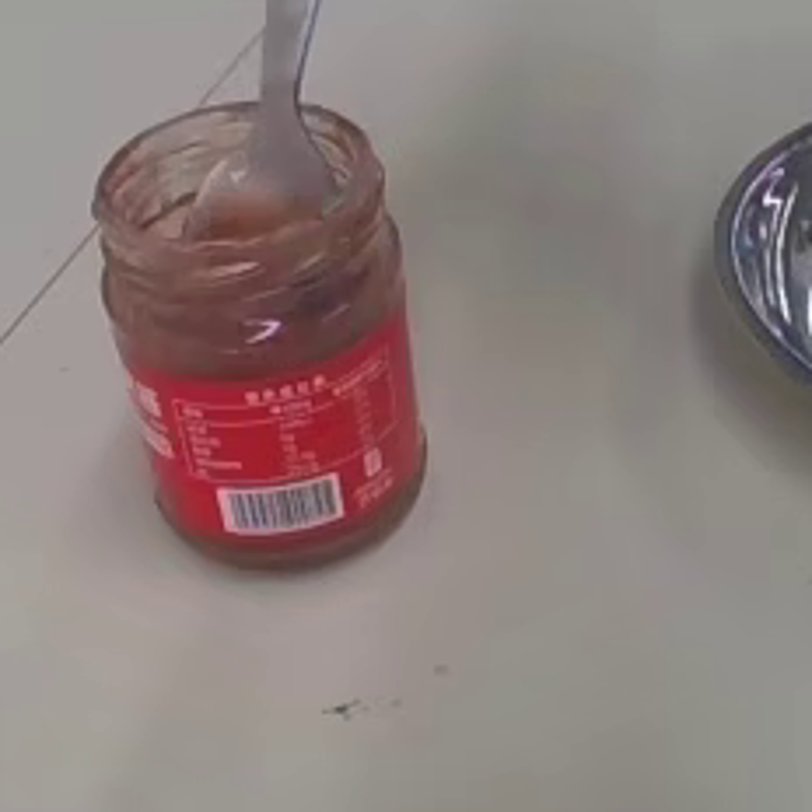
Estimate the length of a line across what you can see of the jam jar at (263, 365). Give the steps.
True size ≈ 9.4 cm
Edge pixels: (231, 105), (288, 564)
Apparent size = √((288 - 231)² + (564 - 105)²) = 463 px
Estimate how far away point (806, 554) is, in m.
0.27
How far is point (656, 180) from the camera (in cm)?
37.9
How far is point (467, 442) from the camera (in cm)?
31.2
